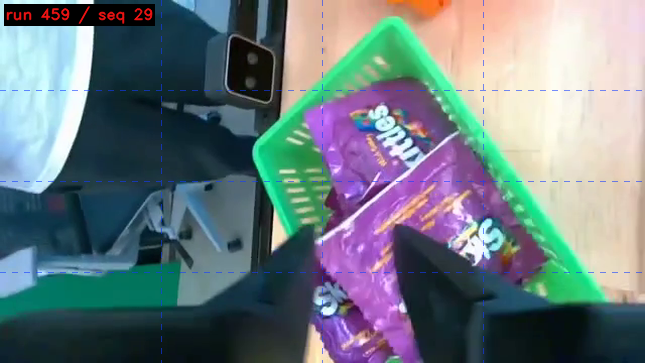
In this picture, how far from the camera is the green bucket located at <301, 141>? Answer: 8.1 in
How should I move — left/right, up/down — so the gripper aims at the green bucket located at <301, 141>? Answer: 1.1 in left / 0.3 in up
